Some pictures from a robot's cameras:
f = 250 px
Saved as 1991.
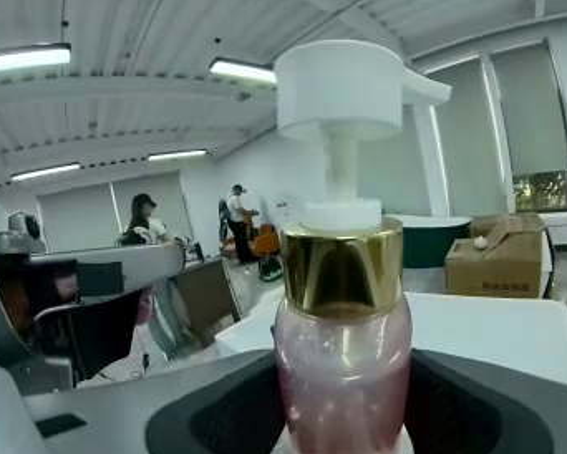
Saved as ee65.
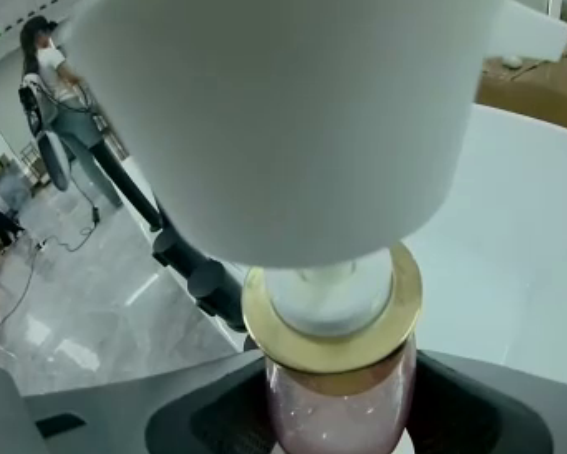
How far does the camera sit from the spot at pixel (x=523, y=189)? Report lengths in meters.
It's roughly 0.33m from the lens.
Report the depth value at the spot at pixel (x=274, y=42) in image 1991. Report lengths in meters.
2.28m.
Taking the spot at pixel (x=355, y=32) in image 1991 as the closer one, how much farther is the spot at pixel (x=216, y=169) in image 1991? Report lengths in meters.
Approximately 4.38m.
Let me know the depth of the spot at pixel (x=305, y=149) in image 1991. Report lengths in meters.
Depth: 4.25m.
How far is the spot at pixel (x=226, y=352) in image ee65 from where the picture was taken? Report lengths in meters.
About 0.84m from the camera.
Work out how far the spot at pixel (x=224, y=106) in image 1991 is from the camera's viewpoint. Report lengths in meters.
The depth is 3.81m.
